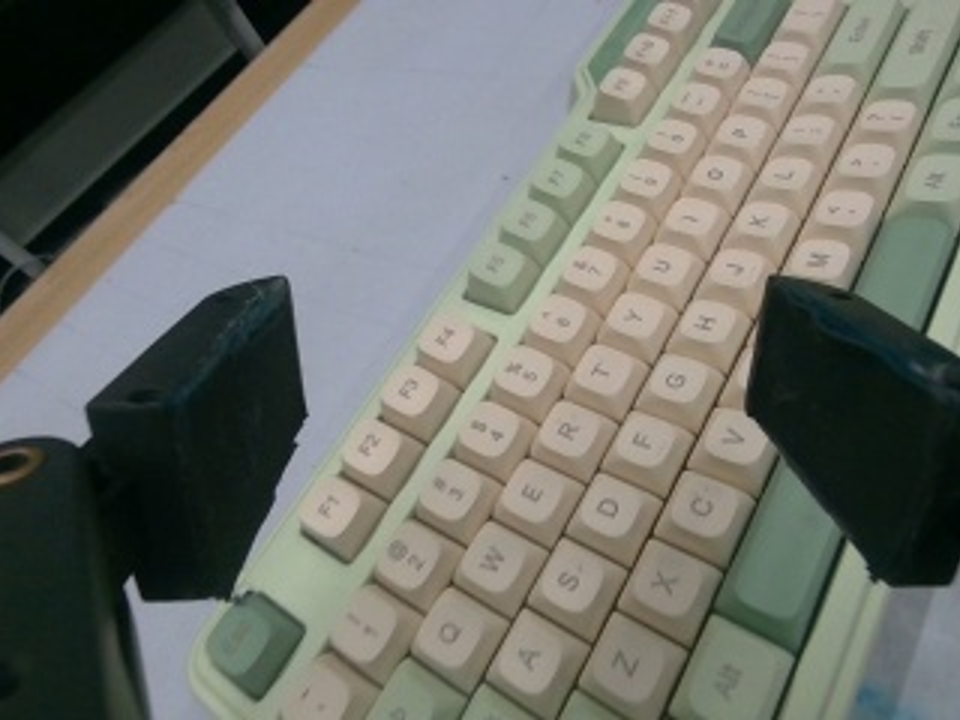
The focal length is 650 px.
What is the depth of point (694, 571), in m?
0.14
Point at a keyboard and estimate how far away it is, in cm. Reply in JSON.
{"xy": [556, 550], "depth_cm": 15.2}
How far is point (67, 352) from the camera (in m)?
0.32
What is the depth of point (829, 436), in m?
0.09
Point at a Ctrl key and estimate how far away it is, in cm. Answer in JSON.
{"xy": [256, 637], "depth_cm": 15.8}
